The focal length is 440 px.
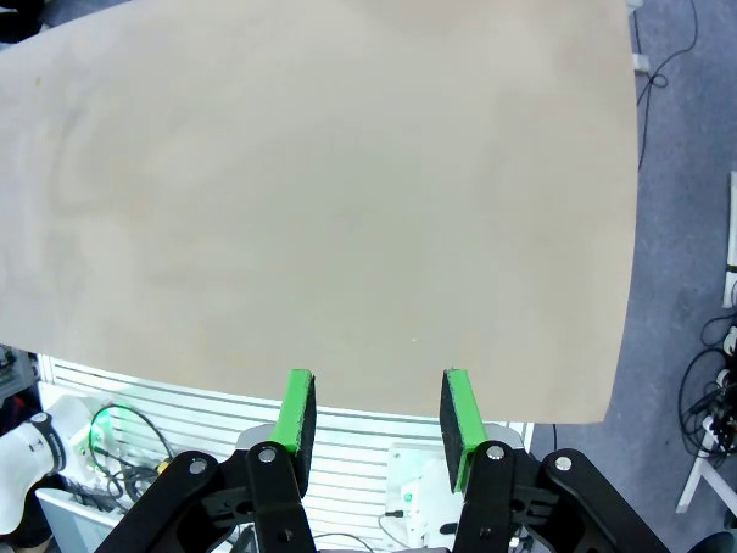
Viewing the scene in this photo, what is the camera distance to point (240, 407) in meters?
0.75

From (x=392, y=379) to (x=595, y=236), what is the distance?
31.2 cm

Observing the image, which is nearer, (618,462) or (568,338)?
(568,338)

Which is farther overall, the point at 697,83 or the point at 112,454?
the point at 697,83

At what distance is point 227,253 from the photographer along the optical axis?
1.842 ft

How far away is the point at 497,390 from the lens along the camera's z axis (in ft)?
1.76

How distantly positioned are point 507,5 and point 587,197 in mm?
265

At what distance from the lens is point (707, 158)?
3.955 ft

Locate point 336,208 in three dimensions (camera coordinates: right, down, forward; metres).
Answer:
(-0.039, -0.082, 0.534)

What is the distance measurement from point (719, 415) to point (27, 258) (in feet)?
7.08

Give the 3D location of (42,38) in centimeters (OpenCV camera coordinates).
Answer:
(-60.1, -44.2, 56.5)

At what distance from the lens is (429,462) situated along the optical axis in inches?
27.24

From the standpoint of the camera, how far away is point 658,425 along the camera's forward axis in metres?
1.37

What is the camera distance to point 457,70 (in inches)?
19.30

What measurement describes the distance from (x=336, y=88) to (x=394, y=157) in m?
0.12

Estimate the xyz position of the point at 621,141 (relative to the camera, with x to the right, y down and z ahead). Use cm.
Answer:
(31.7, -16.9, 47.3)

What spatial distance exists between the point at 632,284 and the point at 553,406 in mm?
1040

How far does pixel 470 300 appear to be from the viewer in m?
0.53

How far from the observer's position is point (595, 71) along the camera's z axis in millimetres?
465

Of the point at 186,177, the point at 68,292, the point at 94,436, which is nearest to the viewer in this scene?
the point at 186,177

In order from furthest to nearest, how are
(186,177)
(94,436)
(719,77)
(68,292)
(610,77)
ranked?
(719,77) > (94,436) > (68,292) > (186,177) > (610,77)

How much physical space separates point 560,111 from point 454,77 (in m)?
0.14

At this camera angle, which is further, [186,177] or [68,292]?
[68,292]
